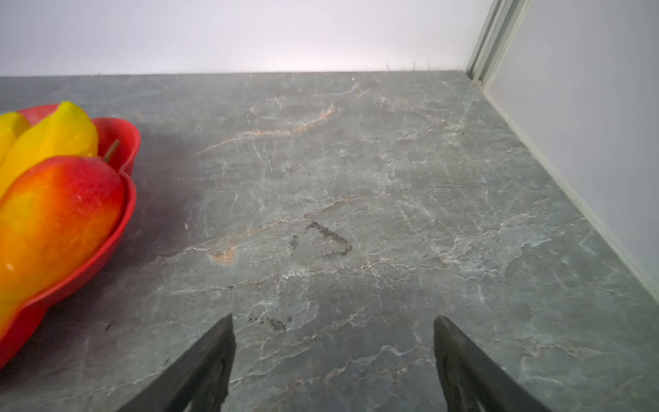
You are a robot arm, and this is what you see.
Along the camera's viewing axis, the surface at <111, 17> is 340 mm out.
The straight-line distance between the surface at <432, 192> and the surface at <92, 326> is 271 mm.
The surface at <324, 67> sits 395 mm from the camera.
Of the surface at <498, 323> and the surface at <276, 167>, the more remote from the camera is the surface at <276, 167>.
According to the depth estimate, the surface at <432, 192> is 217 mm from the camera.
